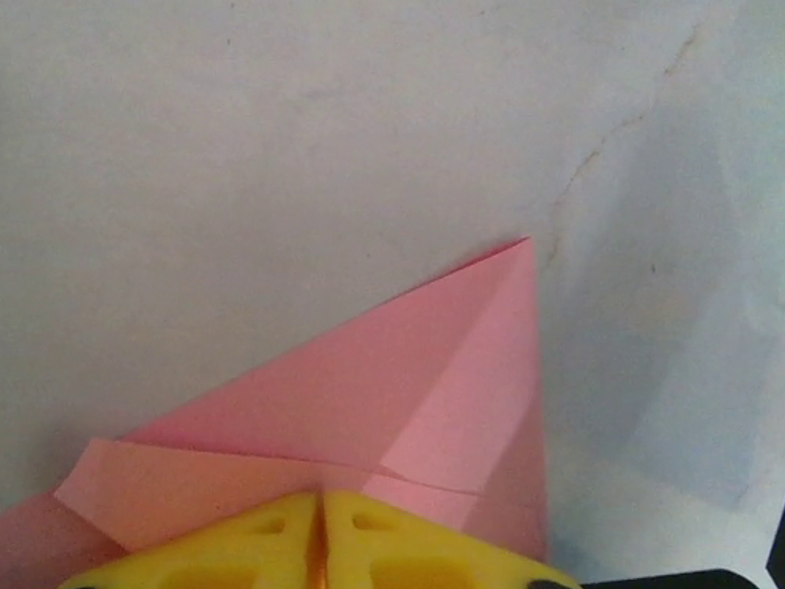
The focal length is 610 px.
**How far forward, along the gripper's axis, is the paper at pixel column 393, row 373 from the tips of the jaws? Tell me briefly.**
Roughly 0.014 m ahead of the tips.

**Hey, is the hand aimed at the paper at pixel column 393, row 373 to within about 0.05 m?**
yes

